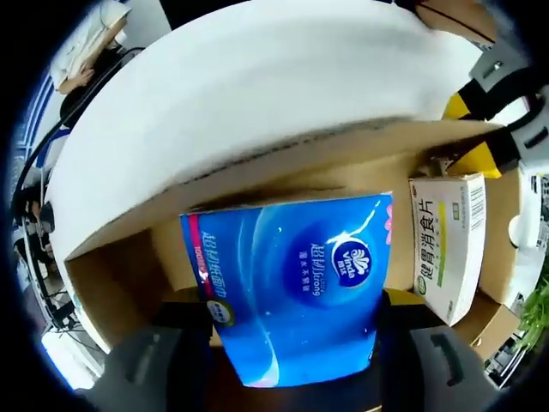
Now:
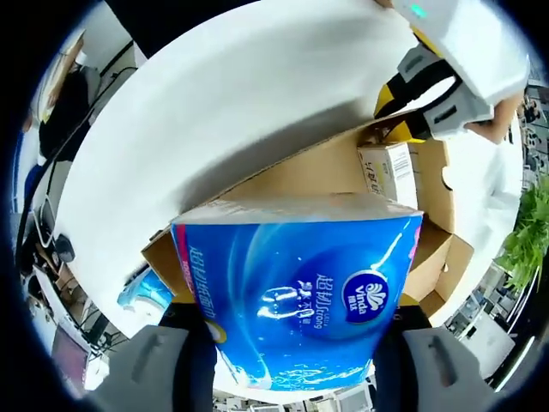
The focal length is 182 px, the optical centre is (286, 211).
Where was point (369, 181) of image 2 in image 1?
[420, 229]
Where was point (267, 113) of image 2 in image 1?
[287, 106]
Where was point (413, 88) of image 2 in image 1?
[487, 98]
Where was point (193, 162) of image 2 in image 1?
[172, 159]
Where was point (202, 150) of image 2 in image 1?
[186, 144]
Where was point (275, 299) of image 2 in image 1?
moved
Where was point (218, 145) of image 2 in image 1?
[209, 140]
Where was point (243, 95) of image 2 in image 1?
[258, 78]
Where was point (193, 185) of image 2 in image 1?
[166, 192]
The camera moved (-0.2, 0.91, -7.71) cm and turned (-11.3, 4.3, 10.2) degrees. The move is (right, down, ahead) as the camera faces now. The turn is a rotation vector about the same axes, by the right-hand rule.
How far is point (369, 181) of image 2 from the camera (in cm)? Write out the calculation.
Same point in image 1: (420, 229)
Lens distortion: too large to triangulate
Depth ≈ 20.1 cm
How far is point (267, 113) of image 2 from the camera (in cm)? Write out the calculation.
Same point in image 1: (287, 106)
Lens distortion: too large to triangulate
Depth ≈ 17.7 cm
